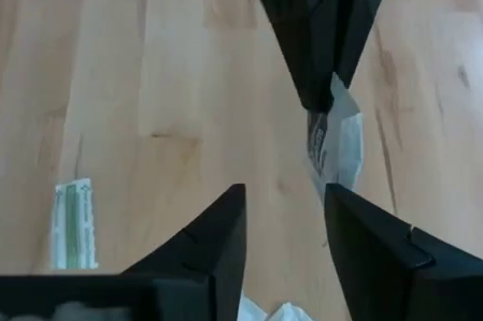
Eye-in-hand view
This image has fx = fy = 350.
[request] How far left/right must the TCP travel to sit in line with the thin greenish strip @ (71,192)? No need to be exact. Tell me briefly.
[reply] Looks like 13 cm to the left.
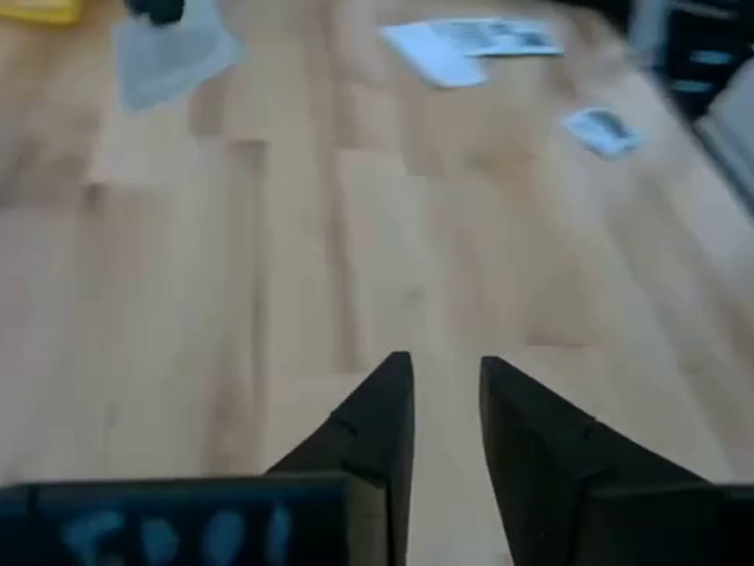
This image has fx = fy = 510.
[request] How far left/right must the TCP travel to sit in line with the small white packet @ (597,126)? No need to be exact. Tell me briefly.
[reply] Looks like 14 cm to the right.
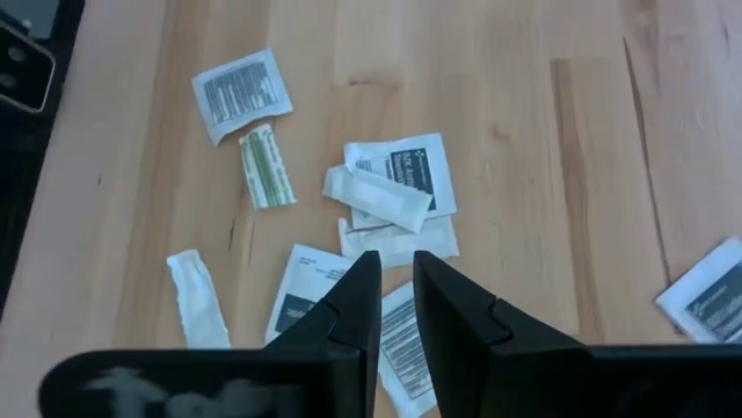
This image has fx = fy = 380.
[request] How far left/right must the TCP travel to sit in line with the narrow white packet @ (202,319)? No need to be exact. Tell me briefly.
[reply] Looks like 10 cm to the left.
